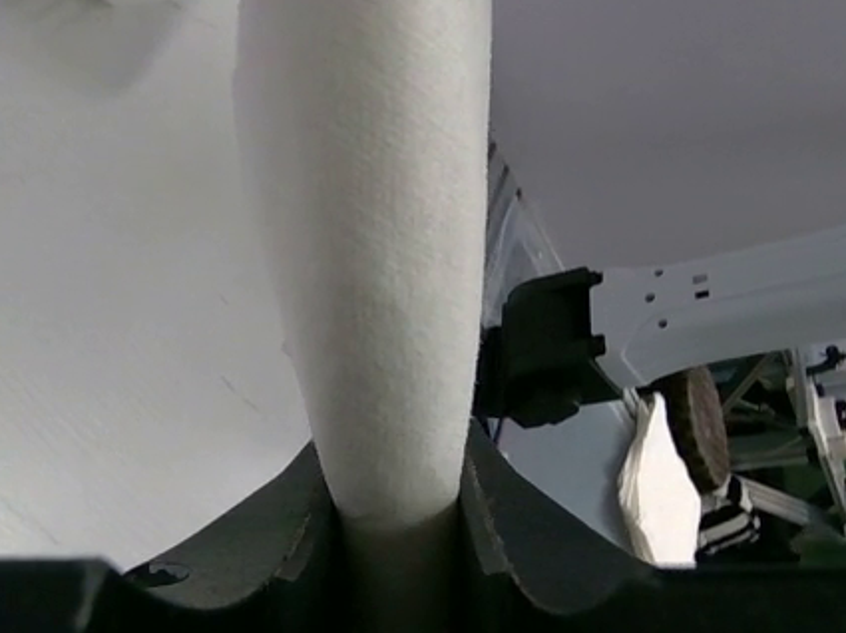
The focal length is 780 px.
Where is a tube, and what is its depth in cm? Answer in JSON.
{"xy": [365, 223], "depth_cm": 8.3}
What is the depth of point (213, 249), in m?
0.427
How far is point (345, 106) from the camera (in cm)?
7.9
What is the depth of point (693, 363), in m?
0.463
